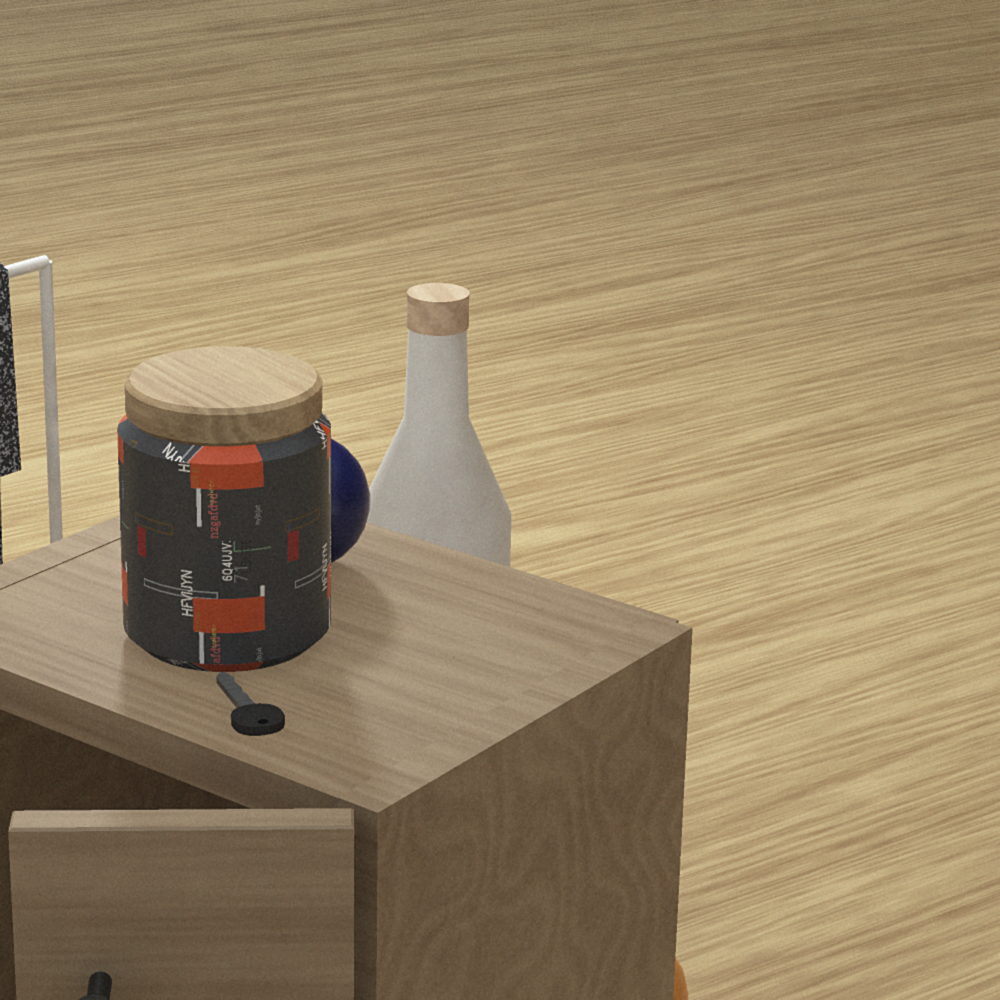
Operator: Any idea how far the point at [984, 242] is from the point at [301, 329]? Use millimeters.
Robot: Approx. 655 mm.
Operator: How much is the distance from the key at [249, 711] to the jar at [225, 508]? Use millimeters.
Robot: Approx. 75 mm.
Operator: Which one's further back, the point at [42, 6] or the point at [261, 562]?
Robot: The point at [42, 6].
Operator: Please report the distance between the lens and the key at [249, 711]. Use millimeters.
Robot: Approx. 1026 mm.
Operator: How far is it from the point at [42, 6] over to the point at [71, 445]? Use millimeters.
Robot: Approx. 1474 mm.
Operator: Estimate the real-world distance between the point at [261, 562] and the point at [554, 597]. Use millimeters.
Robot: Approx. 144 mm.
Operator: how far away is the point at [71, 445] from the camera in this shot
Use millimeters.
Robot: Approx. 1992 mm.
